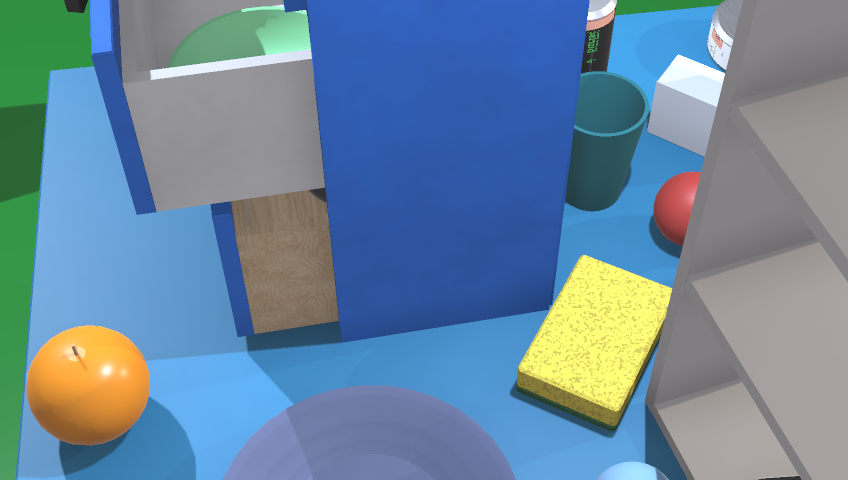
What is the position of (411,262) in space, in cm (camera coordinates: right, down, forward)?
(-0.8, 1.5, 82.2)

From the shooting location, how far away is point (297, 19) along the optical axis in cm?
84.1

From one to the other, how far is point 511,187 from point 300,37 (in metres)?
0.185

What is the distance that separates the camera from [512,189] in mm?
784

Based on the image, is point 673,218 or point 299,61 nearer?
point 299,61

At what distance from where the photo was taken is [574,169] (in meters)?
0.920

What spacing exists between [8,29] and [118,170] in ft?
5.351

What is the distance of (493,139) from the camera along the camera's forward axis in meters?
0.745

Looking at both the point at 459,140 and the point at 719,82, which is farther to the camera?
the point at 719,82

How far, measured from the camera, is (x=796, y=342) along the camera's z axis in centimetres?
69.0

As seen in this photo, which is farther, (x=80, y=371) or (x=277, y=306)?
(x=277, y=306)

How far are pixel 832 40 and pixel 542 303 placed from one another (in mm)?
339

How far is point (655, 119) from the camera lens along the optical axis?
0.994m

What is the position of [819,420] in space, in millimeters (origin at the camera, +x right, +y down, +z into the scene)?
(212, 97, 657)

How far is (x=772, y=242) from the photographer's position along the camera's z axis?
72.4 centimetres

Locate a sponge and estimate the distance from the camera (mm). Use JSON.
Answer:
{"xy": [595, 342], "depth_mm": 841}

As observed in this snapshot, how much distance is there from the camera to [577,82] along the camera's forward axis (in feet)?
2.386

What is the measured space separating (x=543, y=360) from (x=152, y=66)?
1.065 feet
